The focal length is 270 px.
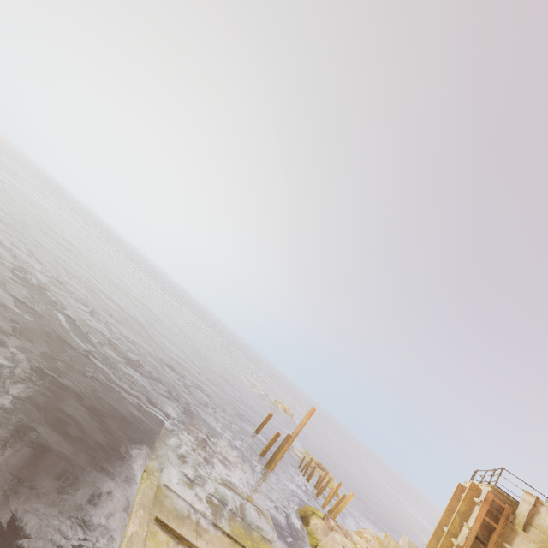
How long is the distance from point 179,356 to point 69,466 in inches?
981

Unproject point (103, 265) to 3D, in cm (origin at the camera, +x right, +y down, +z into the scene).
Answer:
(-3135, -149, 5028)

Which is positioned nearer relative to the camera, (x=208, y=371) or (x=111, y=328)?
(x=111, y=328)

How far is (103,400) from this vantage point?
44.1 ft

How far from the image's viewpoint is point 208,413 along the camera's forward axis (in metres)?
23.0

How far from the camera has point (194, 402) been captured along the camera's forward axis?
2288cm

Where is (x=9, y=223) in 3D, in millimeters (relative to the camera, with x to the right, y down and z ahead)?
(-27641, -5331, 28672)

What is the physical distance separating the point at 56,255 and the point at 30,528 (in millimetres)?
32651

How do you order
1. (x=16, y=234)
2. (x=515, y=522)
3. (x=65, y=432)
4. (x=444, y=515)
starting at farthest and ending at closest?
(x=16, y=234) → (x=444, y=515) → (x=515, y=522) → (x=65, y=432)

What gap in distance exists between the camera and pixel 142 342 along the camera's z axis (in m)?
26.7

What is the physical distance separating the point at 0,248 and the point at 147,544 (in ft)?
77.4

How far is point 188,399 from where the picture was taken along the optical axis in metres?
22.5

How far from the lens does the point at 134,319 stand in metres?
32.5

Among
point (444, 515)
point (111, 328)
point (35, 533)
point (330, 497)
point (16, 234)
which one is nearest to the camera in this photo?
point (35, 533)

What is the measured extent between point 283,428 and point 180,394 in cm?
2707

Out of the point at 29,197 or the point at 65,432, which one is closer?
the point at 65,432

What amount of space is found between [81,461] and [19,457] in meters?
2.09

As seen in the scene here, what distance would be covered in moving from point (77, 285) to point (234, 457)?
22.2 metres

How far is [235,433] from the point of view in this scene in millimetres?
23828

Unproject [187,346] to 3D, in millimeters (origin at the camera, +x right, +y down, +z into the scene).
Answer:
(-13530, 11264, 42656)

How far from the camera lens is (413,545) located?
19.3 meters

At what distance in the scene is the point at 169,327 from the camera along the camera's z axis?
4538 cm

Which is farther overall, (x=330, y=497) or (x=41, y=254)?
(x=41, y=254)
